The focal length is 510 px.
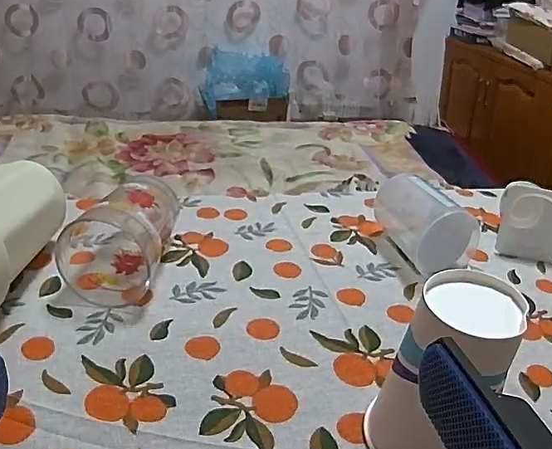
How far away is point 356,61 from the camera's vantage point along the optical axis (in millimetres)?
2221

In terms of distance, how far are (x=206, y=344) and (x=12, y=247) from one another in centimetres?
13.7

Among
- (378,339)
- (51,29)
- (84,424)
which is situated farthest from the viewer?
(51,29)

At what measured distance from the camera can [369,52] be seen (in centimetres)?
220.8

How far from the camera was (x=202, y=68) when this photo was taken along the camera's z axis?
2151 mm

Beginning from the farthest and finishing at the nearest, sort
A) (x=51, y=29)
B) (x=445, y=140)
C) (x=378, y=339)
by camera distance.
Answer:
1. (x=51, y=29)
2. (x=445, y=140)
3. (x=378, y=339)

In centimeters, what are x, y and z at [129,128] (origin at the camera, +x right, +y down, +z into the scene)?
(-42.6, -28.2, 143.7)

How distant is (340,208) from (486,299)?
271 millimetres

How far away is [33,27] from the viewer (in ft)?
6.223

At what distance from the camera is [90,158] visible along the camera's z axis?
125.1 cm

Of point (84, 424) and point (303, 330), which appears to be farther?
point (303, 330)

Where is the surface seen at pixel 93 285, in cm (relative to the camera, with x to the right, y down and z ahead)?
(-12.4, 4.3, 33.2)

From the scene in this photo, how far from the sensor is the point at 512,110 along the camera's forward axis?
185.4cm

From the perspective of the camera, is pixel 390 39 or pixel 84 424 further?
pixel 390 39

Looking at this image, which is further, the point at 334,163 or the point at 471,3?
the point at 471,3

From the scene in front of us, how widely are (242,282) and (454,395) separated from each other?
0.275m

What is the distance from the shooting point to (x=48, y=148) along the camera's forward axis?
1252 mm

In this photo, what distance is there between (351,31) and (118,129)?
1241mm

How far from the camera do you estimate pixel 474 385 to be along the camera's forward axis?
0.094 meters

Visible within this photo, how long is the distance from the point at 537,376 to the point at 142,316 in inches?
10.23

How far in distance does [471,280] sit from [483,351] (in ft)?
0.150

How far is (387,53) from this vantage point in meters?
2.217

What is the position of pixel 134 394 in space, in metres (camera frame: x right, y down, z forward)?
(-0.075, 0.094, 0.260)
